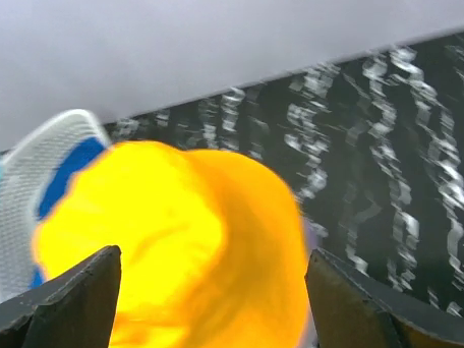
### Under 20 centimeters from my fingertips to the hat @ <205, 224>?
Yes.

